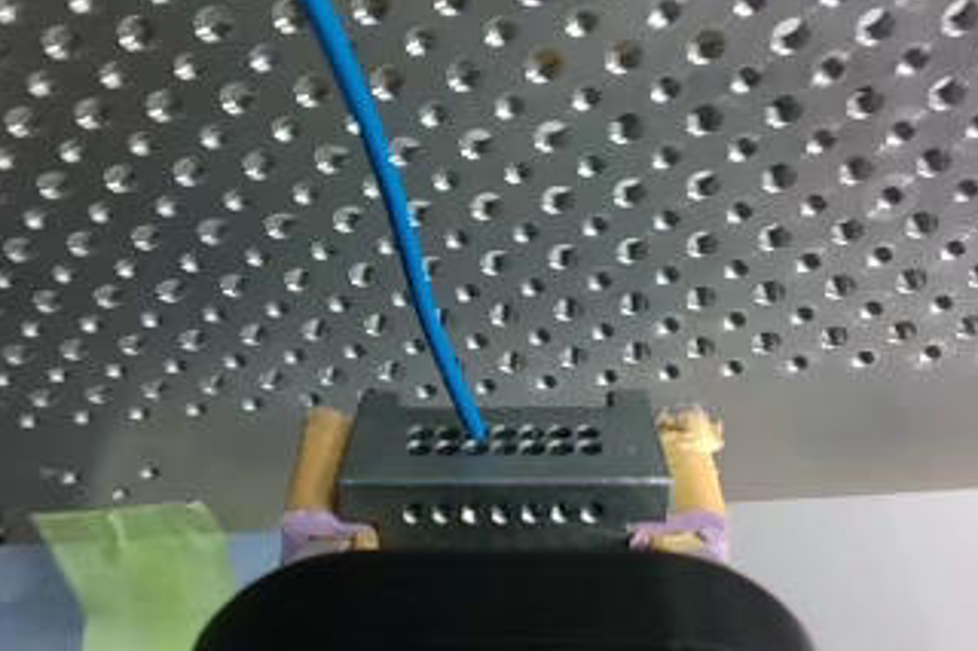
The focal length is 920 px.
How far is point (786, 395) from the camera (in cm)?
30.2
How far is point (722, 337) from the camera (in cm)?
28.6
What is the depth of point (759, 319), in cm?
28.1
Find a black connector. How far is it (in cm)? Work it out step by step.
Pixel: (502, 481)
Edges: (340, 469), (664, 469)
Size in pixels = 664 − 340 = 324 px
Actual size ≈ 3.8 cm
Distance from the camera = focal length × actual size ÷ size in pixels = 920 × 3.8 ÷ 324 = 10.8 cm
